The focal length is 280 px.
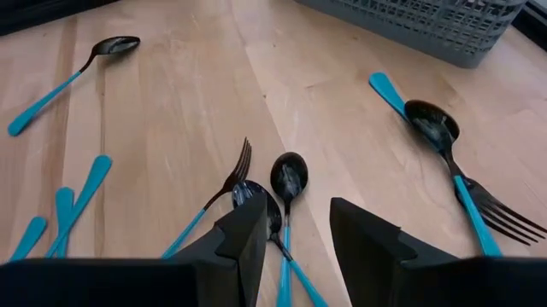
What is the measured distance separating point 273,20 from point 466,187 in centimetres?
30.8

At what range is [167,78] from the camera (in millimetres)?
349

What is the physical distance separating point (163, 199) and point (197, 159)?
0.051 m

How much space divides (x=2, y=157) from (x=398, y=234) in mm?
428

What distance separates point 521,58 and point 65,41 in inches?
23.79

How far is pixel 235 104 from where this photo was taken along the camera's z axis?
0.314 metres

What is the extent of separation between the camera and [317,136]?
27.9 cm

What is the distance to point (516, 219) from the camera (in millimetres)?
217

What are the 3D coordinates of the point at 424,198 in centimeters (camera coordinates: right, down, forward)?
(12.8, 3.6, 23.5)

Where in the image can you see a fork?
(231, 181)

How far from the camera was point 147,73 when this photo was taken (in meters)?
0.359

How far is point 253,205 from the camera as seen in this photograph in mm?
92

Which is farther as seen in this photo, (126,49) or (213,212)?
(126,49)

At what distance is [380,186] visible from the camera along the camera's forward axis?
0.246 meters

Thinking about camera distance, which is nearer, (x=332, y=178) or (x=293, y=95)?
(x=332, y=178)

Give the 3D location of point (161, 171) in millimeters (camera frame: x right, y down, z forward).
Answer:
(-116, 16, 282)

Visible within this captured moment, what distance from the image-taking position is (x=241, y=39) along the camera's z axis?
368 mm

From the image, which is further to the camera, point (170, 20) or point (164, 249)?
point (170, 20)
